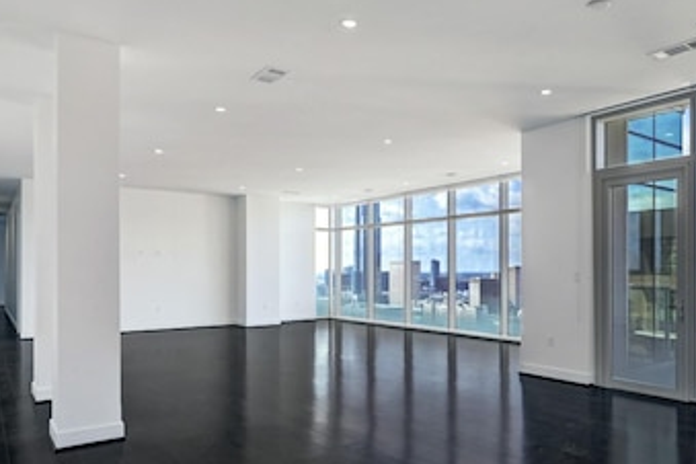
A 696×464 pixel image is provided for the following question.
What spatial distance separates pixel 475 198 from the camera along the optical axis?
10.7 meters

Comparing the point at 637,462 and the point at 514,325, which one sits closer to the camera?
the point at 637,462

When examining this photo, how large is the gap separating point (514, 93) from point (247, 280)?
824cm

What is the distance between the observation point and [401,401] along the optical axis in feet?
18.2

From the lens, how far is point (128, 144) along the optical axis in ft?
26.3

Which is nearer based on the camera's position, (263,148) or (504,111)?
(504,111)

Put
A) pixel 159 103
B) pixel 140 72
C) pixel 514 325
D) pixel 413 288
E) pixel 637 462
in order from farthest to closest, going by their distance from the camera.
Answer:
pixel 413 288
pixel 514 325
pixel 159 103
pixel 140 72
pixel 637 462

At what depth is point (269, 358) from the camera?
8.36 metres

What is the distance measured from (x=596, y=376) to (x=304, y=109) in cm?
426

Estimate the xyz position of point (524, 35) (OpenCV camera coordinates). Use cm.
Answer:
(131, -142, 408)

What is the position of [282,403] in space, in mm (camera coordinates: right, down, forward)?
(-603, 1685, 5606)

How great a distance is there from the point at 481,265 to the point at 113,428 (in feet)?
24.2

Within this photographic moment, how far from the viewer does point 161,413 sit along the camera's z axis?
535 centimetres

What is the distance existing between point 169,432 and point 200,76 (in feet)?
9.87

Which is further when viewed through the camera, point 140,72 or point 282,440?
point 140,72

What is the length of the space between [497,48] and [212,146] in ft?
15.7

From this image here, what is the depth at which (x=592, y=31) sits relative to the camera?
396 centimetres

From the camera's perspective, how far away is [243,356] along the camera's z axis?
8591mm

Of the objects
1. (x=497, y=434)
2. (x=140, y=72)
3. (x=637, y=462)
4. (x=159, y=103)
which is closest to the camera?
(x=637, y=462)

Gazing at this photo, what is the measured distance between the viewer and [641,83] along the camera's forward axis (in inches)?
197

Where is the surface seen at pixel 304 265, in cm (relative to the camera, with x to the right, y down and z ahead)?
(-93, 84, 1379)

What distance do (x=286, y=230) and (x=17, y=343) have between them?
18.4 ft

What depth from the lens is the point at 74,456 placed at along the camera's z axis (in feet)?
13.9
